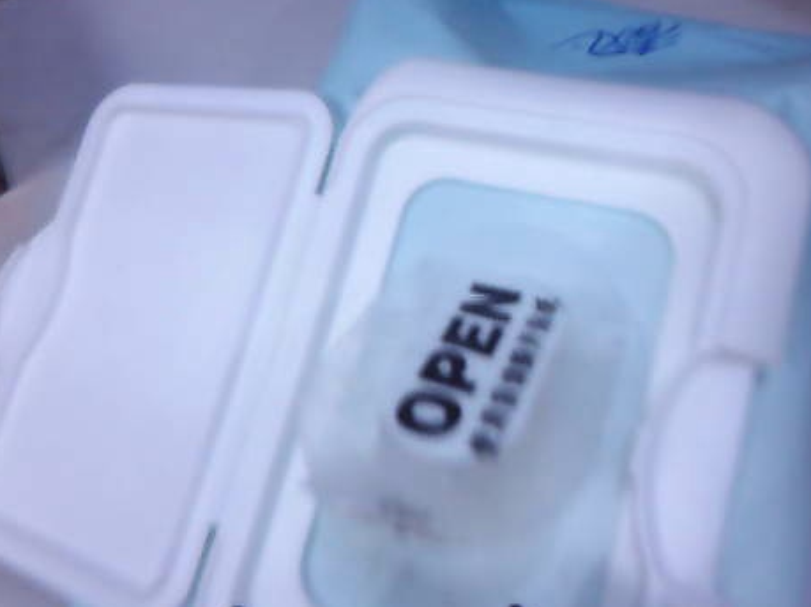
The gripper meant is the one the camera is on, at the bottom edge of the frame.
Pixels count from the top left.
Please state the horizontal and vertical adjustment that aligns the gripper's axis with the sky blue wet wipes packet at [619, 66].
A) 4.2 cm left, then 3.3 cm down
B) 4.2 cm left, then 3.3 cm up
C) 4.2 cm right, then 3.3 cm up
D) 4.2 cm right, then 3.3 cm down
C
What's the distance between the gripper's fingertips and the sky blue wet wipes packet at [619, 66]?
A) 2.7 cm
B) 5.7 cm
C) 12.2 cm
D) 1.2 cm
C
